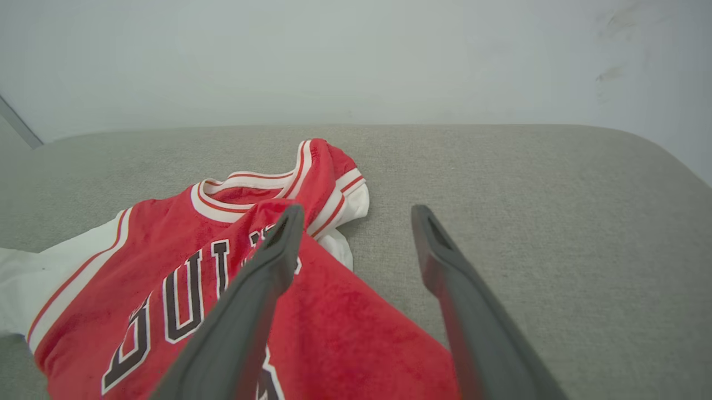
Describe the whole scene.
Two blurry, dark gripper fingers reach in from the bottom of the view, over a flat grey surface with a rounded corner. A red garment with white trim and dark, white-outlined letters lies rumpled across the left and lower middle. Behind the surface is a plain, pale wall with a few faint marks at the upper right.
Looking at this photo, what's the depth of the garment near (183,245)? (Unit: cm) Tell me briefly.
23.6 centimeters, roughly.
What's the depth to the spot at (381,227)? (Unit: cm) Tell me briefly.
Approximately 24.8 centimeters.
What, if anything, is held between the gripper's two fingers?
Nothing clearly held
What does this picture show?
A red and white jersey with dark lettering lies crumpled on a grey surface, seen past two dark gripper fingers.
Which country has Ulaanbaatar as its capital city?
Mongolia
